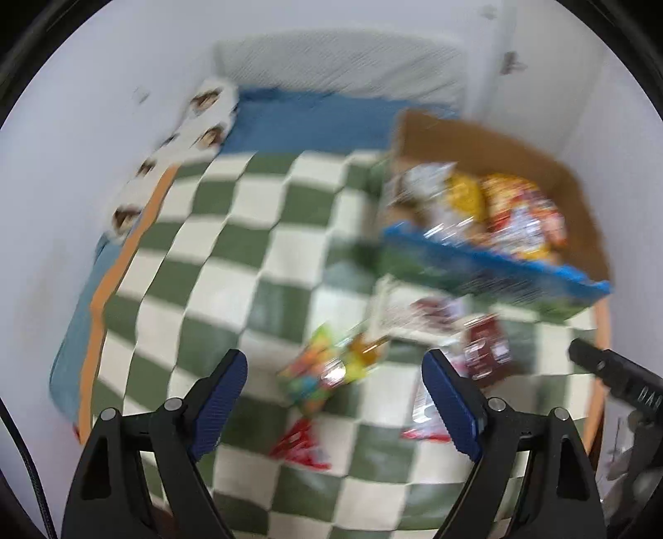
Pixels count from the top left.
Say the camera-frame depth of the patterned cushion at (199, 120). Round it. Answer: 91 cm
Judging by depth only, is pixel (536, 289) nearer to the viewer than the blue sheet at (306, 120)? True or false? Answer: true
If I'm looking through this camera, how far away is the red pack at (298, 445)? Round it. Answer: 24 cm
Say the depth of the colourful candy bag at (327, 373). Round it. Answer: 26 cm
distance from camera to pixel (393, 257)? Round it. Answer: 24 cm
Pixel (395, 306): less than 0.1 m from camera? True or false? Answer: false
